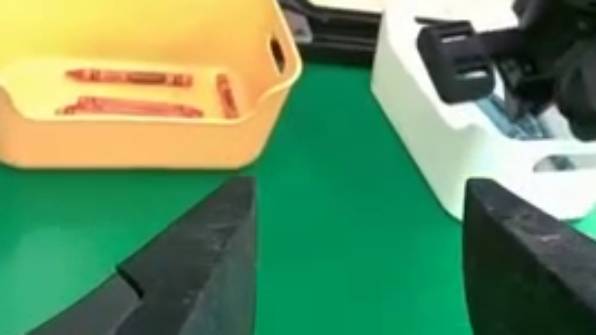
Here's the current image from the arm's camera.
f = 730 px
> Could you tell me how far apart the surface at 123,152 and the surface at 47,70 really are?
4.4 inches
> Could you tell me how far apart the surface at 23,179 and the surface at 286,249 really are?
6.5 inches
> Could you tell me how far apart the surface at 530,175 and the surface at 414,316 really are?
5.0 inches
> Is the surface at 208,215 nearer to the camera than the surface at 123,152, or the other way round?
The surface at 208,215
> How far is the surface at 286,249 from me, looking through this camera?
17.6 inches
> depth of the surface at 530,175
18.7 inches
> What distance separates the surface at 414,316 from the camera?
16.8 inches
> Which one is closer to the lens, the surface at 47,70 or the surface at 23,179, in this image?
The surface at 23,179
